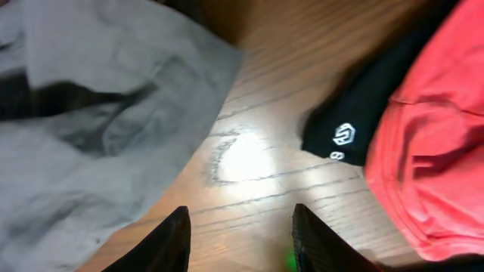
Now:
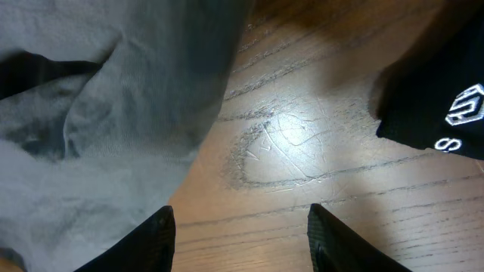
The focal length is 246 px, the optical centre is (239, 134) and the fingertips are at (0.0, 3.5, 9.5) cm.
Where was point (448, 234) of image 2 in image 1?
[346, 216]
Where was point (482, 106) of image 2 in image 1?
[351, 135]
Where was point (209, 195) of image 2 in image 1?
[189, 191]
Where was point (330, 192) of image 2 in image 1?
[275, 188]
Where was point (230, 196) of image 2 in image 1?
[204, 192]
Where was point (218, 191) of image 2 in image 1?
[196, 188]
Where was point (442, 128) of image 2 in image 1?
[333, 145]
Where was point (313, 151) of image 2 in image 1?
[264, 159]
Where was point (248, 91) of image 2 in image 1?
[224, 118]
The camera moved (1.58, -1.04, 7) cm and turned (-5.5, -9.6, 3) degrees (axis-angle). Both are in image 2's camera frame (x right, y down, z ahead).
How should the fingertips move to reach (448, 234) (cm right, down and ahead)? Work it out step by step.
Match in image 1: (346, 216)
Lens distortion: small
With the camera's turn undone = (346, 216) rotated by (5.5, 9.6, -3) degrees = (400, 190)
Shift in x = 400 - 448 = -48 px
Pixels from centre = 400 - 239 = 161 px
Depth = (focal length · move right - pixels from centre · move ahead) / shift = (246 · 1.58 - 161 · 7) / (-48) = (388.68 - 1127) / (-48) = -738.32 / (-48) = 15.4 cm
Right of the camera = (x - centre x) · depth / focal length = (448 - 239) · 15.4 / 246 = 13.1 cm
Down from the camera = (y - centre y) · depth / focal length = (234 - 134) · 15.4 / 246 = 6.3 cm
Offset = (right, down, depth) - fingertips = (13.1, 6.3, 15.4) - (0.0, 3.5, 9.5) = (13.1, 2.8, 5.9) cm
Between the fingers? no
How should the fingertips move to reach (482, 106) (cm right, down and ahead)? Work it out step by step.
Match in image 1: (351, 135)
Lens distortion: small
With the camera's turn undone = (351, 135) rotated by (5.5, 9.6, -3) degrees = (406, 103)
Shift in x = 406 - 482 = -76 px
Pixels from centre = 406 - 239 = 167 px
Depth = (focal length · move right - pixels from centre · move ahead) / shift = (246 · 1.58 - 167 · 7) / (-76) = (388.68 - 1169) / (-76) = -780.32 / (-76) = 10.3 cm
Right of the camera = (x - centre x) · depth / focal length = (482 - 239) · 10.3 / 246 = 10.2 cm
Down from the camera = (y - centre y) · depth / focal length = (106 - 134) · 10.3 / 246 = -1.2 cm
Offset = (right, down, depth) - fingertips = (10.2, -1.2, 10.3) - (0.0, 3.5, 9.5) = (10.2, -4.7, 0.8) cm
Between the fingers? no
